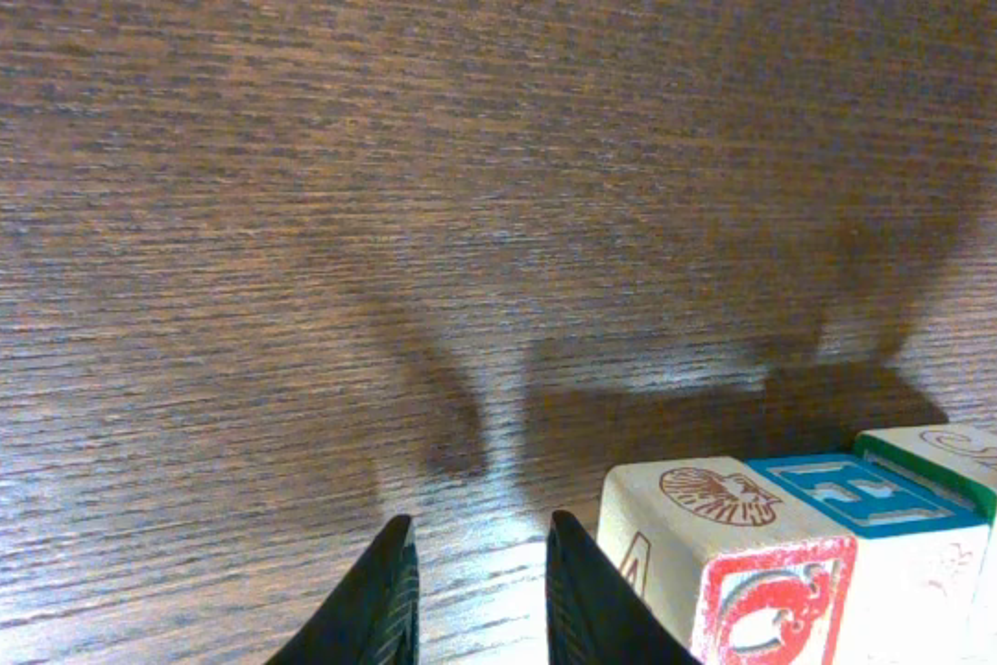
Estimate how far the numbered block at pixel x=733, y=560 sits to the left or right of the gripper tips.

Right 3.9 cm.

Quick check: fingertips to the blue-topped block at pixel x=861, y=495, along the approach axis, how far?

1.6 cm.

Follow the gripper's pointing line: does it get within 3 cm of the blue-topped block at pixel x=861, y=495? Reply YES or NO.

NO.

